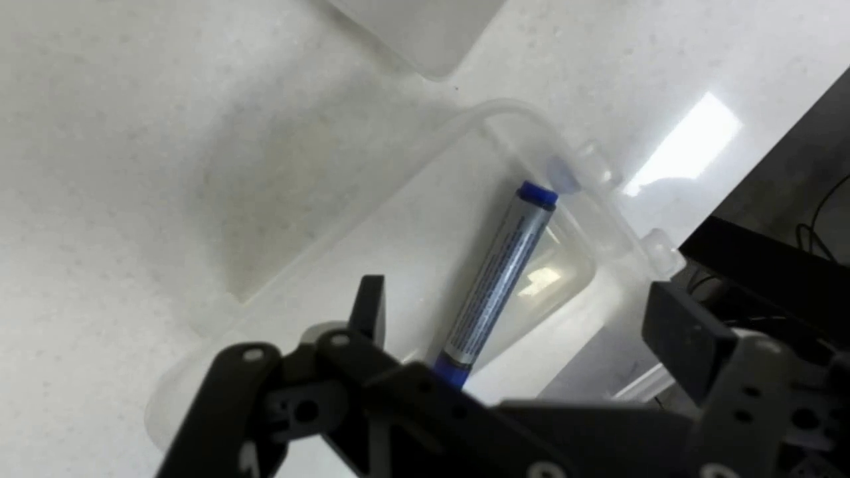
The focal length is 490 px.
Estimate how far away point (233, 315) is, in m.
0.241
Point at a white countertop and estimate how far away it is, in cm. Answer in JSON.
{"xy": [99, 166], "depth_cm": 21.8}
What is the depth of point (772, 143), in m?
0.230
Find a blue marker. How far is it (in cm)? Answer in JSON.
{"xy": [497, 275], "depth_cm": 22.6}
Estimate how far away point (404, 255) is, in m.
0.236
